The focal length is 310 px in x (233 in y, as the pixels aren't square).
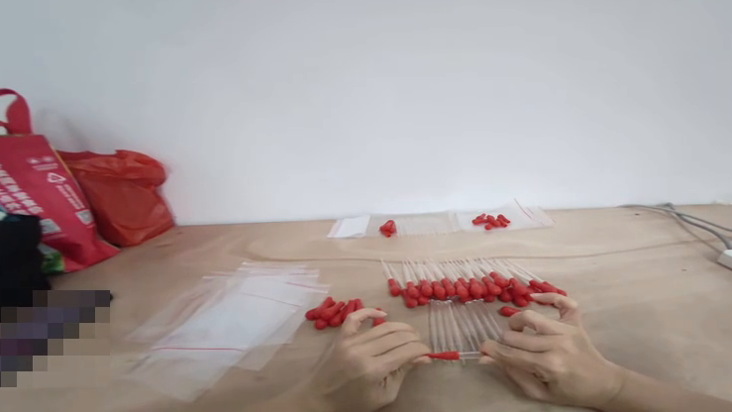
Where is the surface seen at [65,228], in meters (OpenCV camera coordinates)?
(-0.460, 0.050, 0.598)

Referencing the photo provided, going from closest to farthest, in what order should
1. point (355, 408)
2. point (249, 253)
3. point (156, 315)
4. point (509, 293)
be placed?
point (355, 408)
point (509, 293)
point (156, 315)
point (249, 253)

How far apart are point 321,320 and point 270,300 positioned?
0.317 ft

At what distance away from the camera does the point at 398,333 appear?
0.266 meters

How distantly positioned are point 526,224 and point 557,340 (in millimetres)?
385

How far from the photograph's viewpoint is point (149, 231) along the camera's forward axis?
0.719 m

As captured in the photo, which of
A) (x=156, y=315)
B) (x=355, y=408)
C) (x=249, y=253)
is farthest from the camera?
(x=249, y=253)

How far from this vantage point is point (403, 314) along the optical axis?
1.211 ft

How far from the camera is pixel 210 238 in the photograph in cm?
68.0

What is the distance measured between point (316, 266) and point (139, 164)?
0.431m

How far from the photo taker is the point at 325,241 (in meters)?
0.597

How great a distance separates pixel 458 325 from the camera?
1.075 feet

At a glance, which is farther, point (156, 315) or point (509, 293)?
point (156, 315)

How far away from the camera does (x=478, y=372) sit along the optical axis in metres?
0.270

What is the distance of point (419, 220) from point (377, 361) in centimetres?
43.4

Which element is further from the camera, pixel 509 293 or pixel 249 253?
pixel 249 253

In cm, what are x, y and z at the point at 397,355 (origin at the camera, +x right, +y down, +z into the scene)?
(2.6, 16.0, 24.3)

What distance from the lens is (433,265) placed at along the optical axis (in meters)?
0.457

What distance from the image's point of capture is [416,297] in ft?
1.230

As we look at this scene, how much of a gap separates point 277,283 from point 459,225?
33.8 centimetres

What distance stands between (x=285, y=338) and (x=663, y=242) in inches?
23.73

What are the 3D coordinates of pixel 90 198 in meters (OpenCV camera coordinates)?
(-0.452, -0.014, 0.637)

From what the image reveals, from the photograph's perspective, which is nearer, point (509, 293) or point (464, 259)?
point (509, 293)
